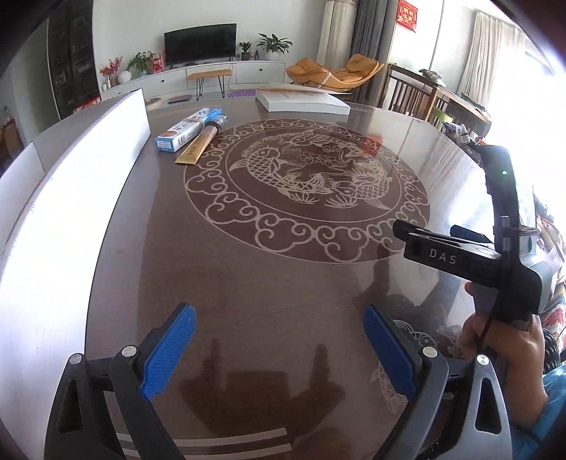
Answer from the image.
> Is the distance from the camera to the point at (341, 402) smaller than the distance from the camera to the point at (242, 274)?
Yep
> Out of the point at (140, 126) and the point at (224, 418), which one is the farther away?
The point at (140, 126)
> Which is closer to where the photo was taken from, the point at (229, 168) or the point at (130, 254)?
The point at (130, 254)
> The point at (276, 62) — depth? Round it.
197 centimeters
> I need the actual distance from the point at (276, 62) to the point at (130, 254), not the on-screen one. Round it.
288 centimeters
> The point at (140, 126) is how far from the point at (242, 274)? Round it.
31 centimeters
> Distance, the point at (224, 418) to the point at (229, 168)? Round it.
26 centimeters
